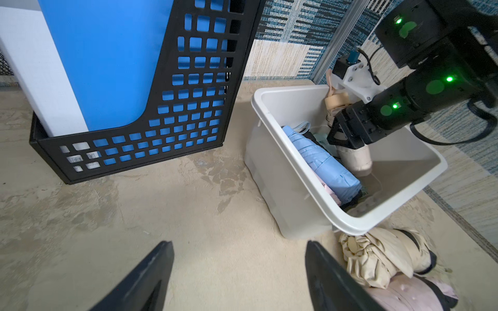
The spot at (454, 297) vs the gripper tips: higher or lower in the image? lower
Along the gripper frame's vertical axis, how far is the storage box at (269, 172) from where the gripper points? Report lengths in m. down: 0.062 metres
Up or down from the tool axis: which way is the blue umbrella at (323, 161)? down
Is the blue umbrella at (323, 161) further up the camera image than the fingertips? yes
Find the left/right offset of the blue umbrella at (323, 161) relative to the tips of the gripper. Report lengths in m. right: 0.134 metres
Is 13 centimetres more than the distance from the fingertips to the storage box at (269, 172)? no
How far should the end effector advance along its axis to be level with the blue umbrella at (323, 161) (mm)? approx. 184 millimetres
